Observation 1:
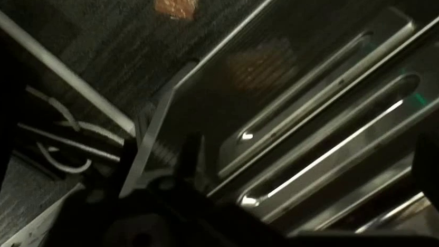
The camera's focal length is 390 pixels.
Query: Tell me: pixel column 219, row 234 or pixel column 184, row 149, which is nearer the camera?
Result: pixel column 219, row 234
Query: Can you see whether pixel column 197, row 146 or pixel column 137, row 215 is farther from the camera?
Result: pixel column 197, row 146
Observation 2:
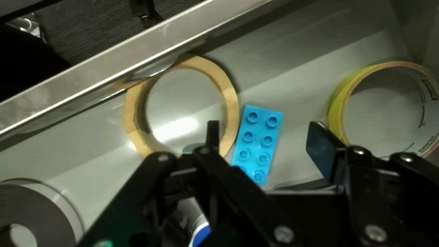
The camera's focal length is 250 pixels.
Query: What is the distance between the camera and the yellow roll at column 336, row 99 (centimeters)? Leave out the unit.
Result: 24.3
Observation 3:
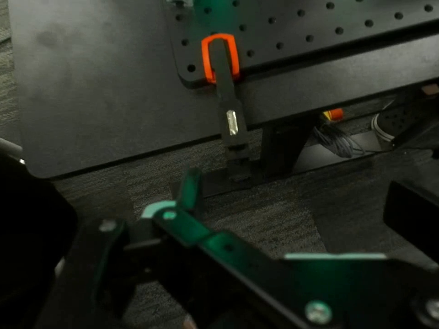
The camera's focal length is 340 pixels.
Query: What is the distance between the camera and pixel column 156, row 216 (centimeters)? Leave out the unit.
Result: 11.4
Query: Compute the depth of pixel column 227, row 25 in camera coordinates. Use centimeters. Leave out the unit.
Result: 33.3
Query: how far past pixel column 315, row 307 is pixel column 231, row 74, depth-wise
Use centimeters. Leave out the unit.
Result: 24.6
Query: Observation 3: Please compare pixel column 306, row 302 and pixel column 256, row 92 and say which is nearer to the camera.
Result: pixel column 306, row 302
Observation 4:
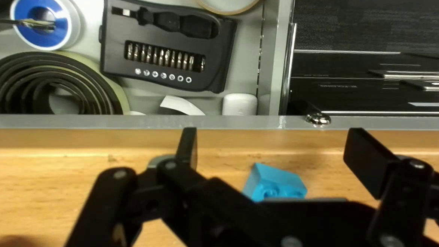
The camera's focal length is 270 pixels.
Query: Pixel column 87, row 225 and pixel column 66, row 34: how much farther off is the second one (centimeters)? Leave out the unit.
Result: 23.1
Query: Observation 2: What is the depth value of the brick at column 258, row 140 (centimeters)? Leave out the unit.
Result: 25.4
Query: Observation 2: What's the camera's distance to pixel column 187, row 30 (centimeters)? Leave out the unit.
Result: 18.8
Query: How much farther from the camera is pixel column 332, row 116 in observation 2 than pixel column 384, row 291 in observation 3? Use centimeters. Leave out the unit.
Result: 16.5
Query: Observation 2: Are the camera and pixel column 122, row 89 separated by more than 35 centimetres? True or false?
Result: False
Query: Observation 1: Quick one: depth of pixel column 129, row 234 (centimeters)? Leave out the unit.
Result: 11.3
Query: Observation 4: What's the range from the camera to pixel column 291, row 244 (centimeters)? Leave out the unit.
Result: 6.7
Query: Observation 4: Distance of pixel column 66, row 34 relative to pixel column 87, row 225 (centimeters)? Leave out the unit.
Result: 29.7
